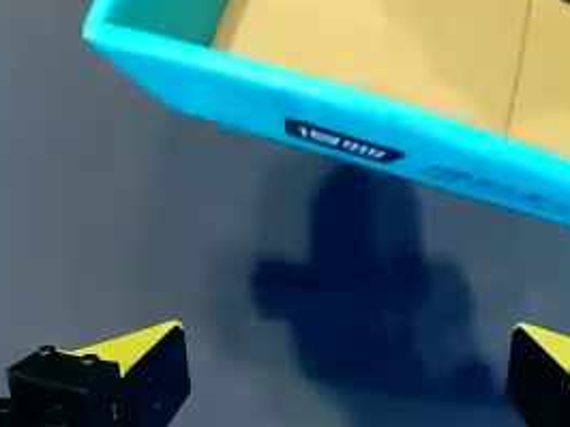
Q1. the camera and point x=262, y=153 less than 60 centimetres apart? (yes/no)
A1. Yes

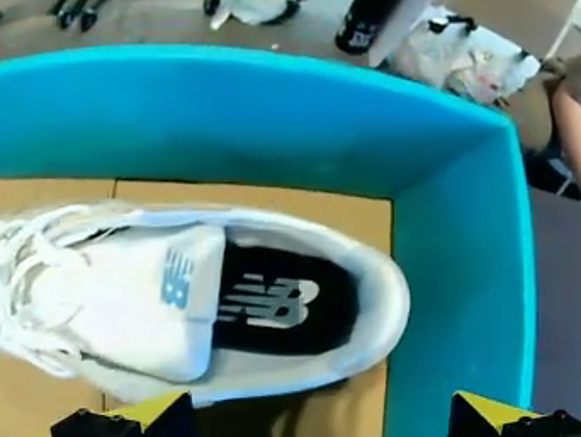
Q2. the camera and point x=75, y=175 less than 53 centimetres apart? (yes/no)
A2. Yes

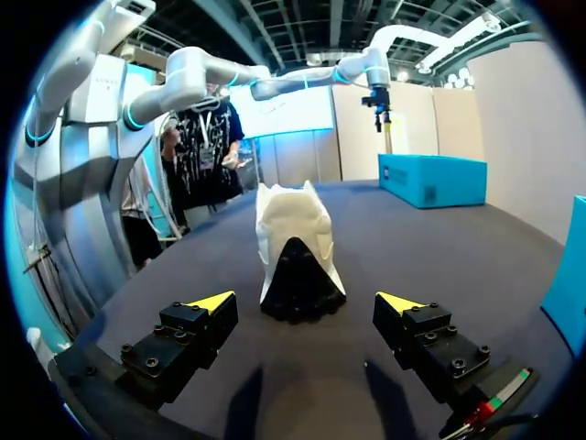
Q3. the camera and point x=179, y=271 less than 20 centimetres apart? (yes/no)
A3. No

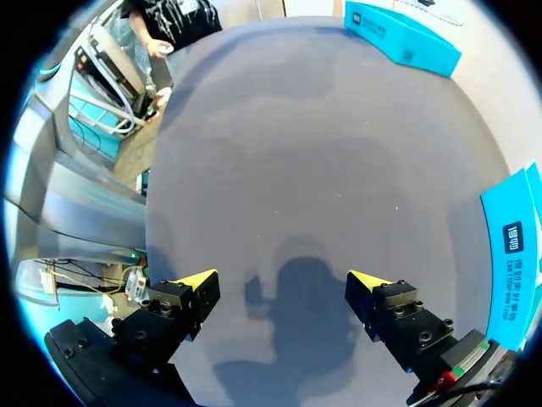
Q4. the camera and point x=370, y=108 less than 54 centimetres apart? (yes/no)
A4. Yes

